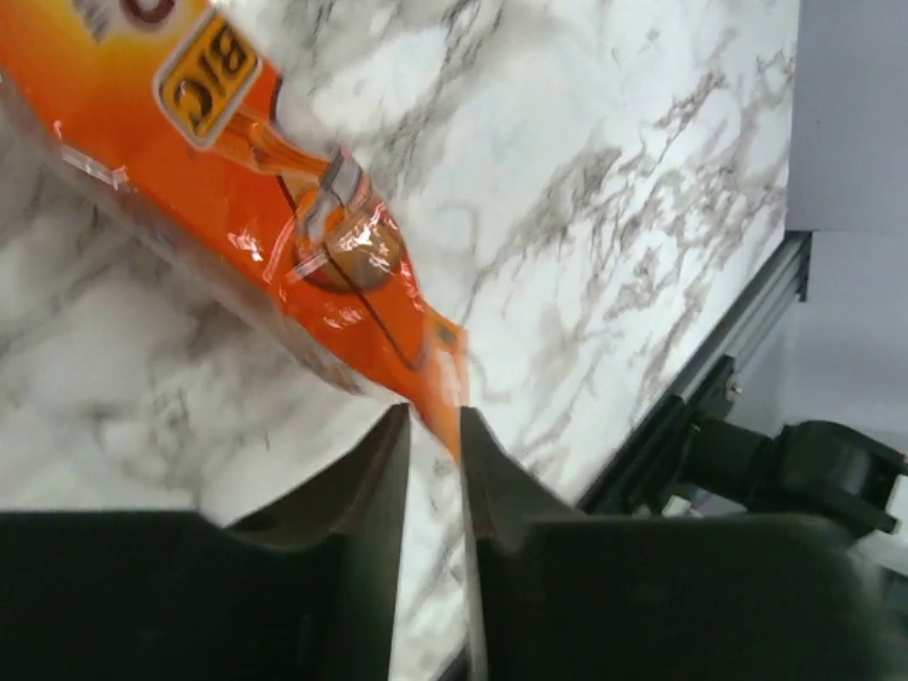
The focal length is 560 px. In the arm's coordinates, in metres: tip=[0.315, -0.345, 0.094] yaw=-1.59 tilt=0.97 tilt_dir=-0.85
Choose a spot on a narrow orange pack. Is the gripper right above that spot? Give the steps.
Narrow orange pack: pixel (146, 95)
Where the gripper would land: (289, 361)
Offset right in the picture ≈ -0.055 m
Offset up in the picture ≈ 0.076 m
Picture right, in the arm's axes = (cos(yaw), sin(yaw)) = (cos(-1.59), sin(-1.59)) = (-0.019, -1.000)
Picture up, in the arm's axes = (-sin(yaw), cos(yaw)) = (1.000, -0.019)
Move = offset right * picture right + offset up * picture up = -0.055 * (-0.019, -1.000) + 0.076 * (1.000, -0.019) = (0.077, 0.054) m
Target = tip + move = (0.315, -0.345) + (0.077, 0.054) = (0.392, -0.291) m
Length of the move = sqrt(0.077^2 + 0.054^2) = 0.094 m
Lined up (within 0.02 m)? 0.094 >= 0.02, so no
